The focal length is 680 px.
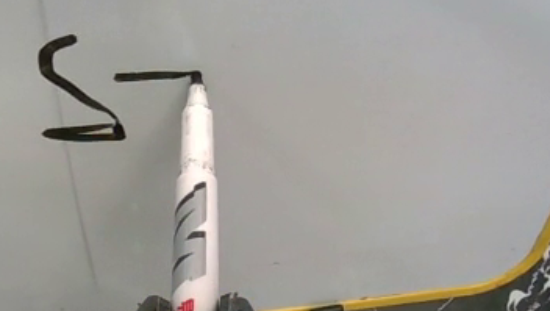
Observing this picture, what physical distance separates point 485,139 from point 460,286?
7.6 cm

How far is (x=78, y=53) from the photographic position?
0.553ft

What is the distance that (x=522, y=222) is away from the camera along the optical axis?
24.3cm

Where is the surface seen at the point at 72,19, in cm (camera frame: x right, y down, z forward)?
(-4.8, -3.2, 16.2)

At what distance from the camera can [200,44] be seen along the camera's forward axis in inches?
6.81

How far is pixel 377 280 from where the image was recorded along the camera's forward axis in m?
0.254

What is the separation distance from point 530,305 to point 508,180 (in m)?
0.117

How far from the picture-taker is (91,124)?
0.184 m

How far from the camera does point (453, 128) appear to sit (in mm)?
208

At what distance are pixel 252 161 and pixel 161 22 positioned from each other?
0.054 metres

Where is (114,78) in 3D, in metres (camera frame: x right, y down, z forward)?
(-0.041, -0.019, 0.175)

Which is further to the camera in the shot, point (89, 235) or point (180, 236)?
point (89, 235)

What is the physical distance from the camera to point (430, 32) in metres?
0.183

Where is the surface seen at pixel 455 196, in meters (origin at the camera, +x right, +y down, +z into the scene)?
(0.059, 0.014, 0.228)

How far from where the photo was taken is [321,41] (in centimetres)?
17.9

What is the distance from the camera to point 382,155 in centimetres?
21.0

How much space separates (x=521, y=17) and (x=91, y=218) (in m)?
0.135

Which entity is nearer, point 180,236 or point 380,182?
point 180,236

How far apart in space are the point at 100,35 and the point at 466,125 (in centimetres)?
11.0

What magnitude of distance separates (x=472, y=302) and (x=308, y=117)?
16.3 centimetres
